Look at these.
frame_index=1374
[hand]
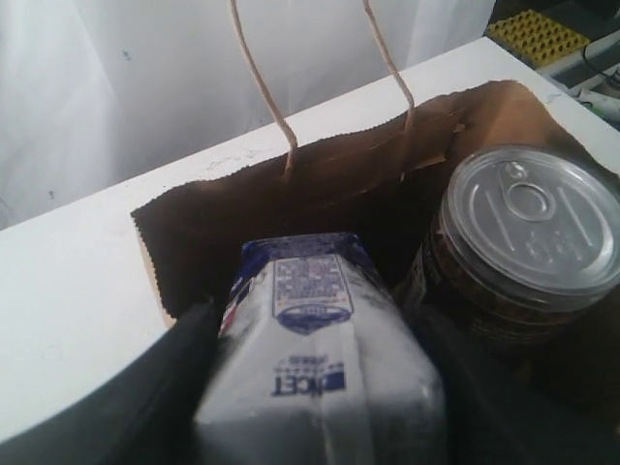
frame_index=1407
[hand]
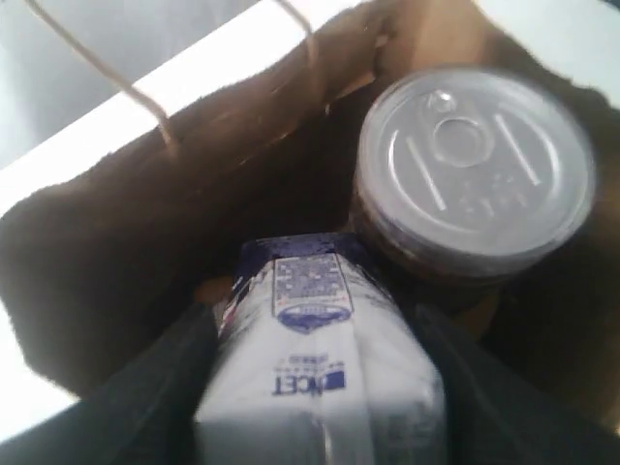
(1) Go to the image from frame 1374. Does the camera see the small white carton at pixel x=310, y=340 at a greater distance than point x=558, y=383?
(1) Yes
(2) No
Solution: (2) No
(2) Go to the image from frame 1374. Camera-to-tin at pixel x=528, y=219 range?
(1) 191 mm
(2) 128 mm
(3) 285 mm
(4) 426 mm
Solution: (1) 191 mm
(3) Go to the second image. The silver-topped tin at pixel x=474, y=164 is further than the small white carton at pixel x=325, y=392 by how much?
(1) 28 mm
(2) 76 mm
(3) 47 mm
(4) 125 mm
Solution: (2) 76 mm
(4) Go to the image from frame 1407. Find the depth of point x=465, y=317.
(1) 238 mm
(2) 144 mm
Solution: (1) 238 mm
